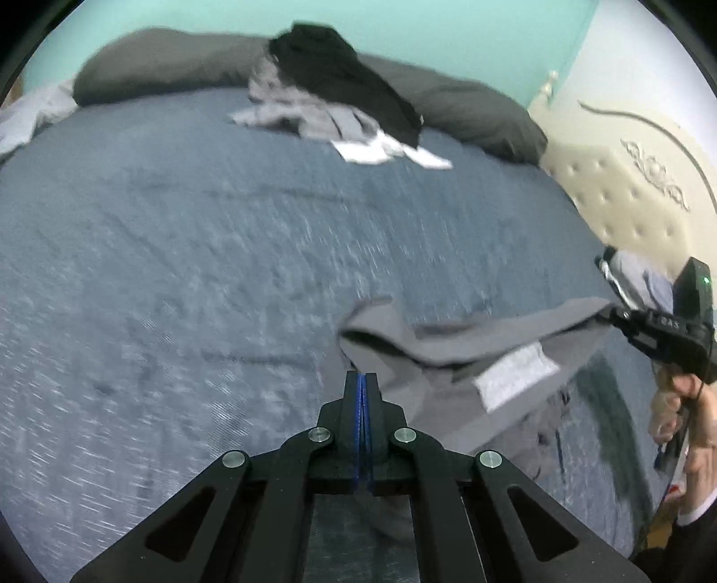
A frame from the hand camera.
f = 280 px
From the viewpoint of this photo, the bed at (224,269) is 201 mm away.
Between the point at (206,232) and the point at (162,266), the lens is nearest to the point at (162,266).
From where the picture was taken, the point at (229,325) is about 178 mm away.
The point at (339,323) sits 210 mm from the camera.
